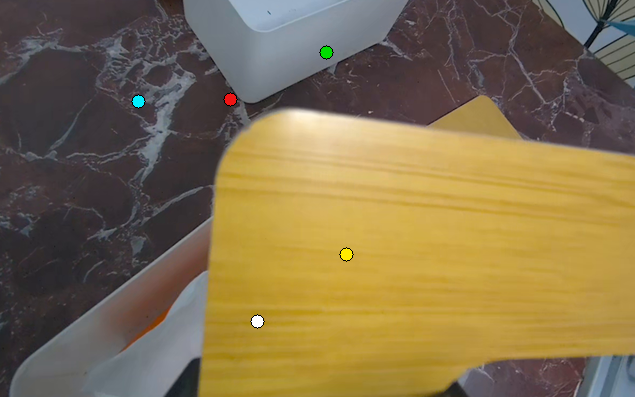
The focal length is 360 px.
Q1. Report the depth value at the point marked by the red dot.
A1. Around 34.0 cm

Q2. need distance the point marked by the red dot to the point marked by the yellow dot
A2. Around 30.5 cm

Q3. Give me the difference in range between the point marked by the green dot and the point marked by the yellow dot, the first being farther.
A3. Around 28.0 cm

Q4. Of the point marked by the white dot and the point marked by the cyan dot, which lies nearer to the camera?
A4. The point marked by the white dot

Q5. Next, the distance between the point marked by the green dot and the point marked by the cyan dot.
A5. Around 18.0 cm

